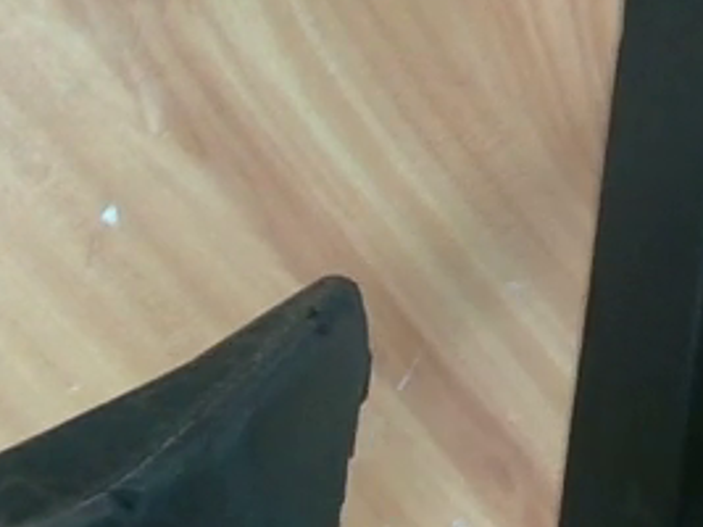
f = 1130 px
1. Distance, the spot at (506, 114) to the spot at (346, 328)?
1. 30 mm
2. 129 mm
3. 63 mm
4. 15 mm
2. 129 mm
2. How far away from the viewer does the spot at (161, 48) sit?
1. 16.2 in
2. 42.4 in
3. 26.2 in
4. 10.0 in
4. 10.0 in
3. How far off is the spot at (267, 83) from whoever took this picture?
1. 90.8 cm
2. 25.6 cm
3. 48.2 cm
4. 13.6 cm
2. 25.6 cm
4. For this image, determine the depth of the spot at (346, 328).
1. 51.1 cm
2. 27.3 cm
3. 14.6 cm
3. 14.6 cm
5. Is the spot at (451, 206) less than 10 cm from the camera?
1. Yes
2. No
2. No
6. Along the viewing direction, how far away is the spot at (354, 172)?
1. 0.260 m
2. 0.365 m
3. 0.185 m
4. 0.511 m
1. 0.260 m
